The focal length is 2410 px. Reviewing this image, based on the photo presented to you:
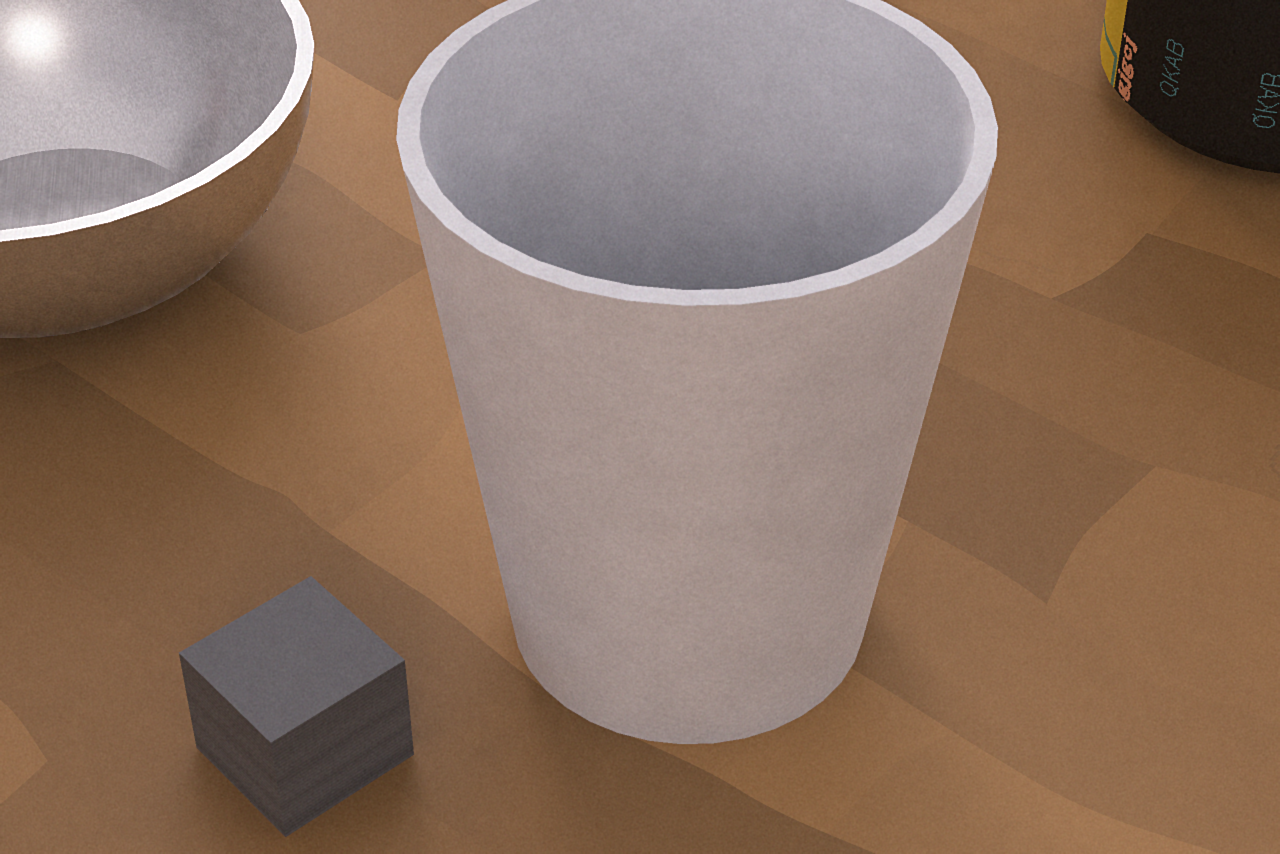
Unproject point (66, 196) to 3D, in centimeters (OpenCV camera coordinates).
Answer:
(-10.9, -4.4, 45.9)

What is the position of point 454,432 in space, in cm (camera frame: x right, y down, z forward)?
(-3.2, 0.1, 41.4)

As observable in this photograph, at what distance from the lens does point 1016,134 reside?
0.481 metres

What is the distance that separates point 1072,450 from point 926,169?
0.290 ft

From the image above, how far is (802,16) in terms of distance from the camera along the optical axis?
0.347 m

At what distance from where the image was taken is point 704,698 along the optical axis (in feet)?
1.157

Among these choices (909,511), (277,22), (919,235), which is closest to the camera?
(919,235)

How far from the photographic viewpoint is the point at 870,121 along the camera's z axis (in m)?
0.348

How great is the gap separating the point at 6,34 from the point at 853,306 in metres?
0.235

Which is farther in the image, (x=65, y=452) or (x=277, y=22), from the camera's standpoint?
(x=277, y=22)

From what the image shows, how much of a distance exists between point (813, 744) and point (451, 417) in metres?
0.095

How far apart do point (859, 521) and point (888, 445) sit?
0.046 ft

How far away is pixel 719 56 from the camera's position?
1.163 feet

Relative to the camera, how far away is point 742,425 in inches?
12.11

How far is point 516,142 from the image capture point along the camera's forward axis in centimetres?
35.0

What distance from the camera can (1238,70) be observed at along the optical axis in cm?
45.3

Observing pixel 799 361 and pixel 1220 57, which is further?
pixel 1220 57
